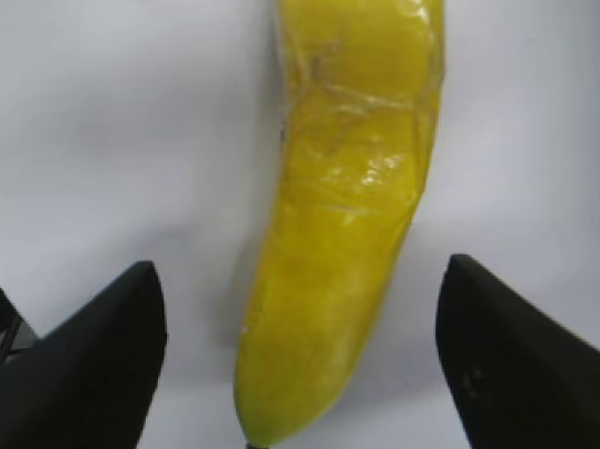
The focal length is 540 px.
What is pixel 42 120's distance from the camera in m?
0.150

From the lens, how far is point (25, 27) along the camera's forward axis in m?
0.141

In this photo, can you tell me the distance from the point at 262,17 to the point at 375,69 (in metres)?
0.047

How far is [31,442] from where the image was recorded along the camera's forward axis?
63 mm

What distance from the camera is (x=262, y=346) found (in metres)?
0.123

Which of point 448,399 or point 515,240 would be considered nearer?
point 515,240

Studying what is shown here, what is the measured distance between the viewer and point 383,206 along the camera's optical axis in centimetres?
10.8

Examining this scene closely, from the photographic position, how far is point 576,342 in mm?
87

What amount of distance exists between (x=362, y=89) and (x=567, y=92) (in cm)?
6.7

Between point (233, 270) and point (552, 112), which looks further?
point (233, 270)

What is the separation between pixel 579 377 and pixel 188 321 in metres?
0.122

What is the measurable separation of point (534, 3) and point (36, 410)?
133mm

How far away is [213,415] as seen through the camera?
189 millimetres

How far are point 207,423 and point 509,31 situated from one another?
153mm

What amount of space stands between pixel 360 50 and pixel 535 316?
0.057 meters

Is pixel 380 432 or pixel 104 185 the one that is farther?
pixel 380 432

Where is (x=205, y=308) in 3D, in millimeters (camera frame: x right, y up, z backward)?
(-29, -26, -172)

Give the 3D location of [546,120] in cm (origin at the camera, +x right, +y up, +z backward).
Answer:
(6.5, 2.7, -14.2)

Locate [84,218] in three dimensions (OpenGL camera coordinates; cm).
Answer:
(-6.3, 0.2, -16.2)

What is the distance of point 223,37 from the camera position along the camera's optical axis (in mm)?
138

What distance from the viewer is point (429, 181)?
0.495 ft

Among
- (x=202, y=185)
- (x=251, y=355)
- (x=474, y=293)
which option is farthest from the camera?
(x=202, y=185)

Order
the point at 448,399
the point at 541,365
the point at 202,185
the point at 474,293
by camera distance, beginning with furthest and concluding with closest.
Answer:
the point at 448,399
the point at 202,185
the point at 474,293
the point at 541,365
